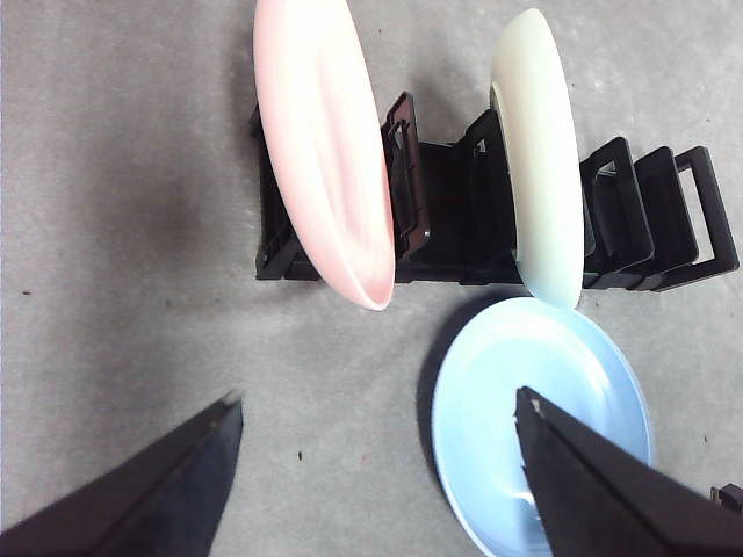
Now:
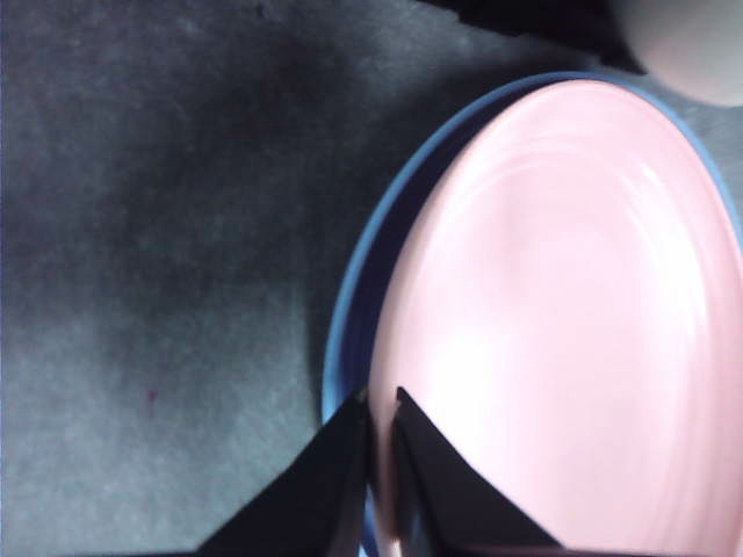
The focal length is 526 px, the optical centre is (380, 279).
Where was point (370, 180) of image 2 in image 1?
[434, 356]
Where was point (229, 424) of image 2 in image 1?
[394, 470]
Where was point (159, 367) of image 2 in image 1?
[365, 444]
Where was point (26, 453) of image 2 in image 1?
[324, 482]
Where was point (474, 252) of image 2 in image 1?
[485, 382]
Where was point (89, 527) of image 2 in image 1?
[348, 516]
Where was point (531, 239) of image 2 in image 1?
[512, 373]
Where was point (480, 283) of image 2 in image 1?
[491, 396]
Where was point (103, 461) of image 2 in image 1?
[350, 486]
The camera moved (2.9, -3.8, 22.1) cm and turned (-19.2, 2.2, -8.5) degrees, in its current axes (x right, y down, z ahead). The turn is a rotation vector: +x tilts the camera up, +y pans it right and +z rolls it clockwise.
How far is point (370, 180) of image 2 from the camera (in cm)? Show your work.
Match in image 1: (434, 356)
Lens distortion: small
With the camera's turn undone = (434, 356) rotated by (19.2, -2.2, 8.5) degrees = (415, 184)
Disparity in x = 415 - 370 = 45 px
Pixels from centre = 415 - 380 = 35 px
Depth = (focal length × move right - pixels from centre × move ahead) / disparity = (526 × 2.9 - 35 × 22.1) / 45 = (1525.4 - 773.5) / 45 = 751.9 / 45 = 16.7 cm
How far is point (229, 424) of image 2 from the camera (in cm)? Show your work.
Match in image 1: (394, 470)
Lens distortion: small
With the camera's turn undone = (394, 470) rotated by (19.2, -2.2, 8.5) degrees = (359, 285)
Disparity in y = 285 - 424 = -139 px
Pixels from centre = 285 - 279 = 6 px
Depth = (focal length × move down - pixels from centre × move ahead) / disparity = (526 × (-3.8) - 6 × 22.1) / (-139) = (-1998.8 - 132.6) / (-139) = -2131.4 / (-139) = 15.3 cm
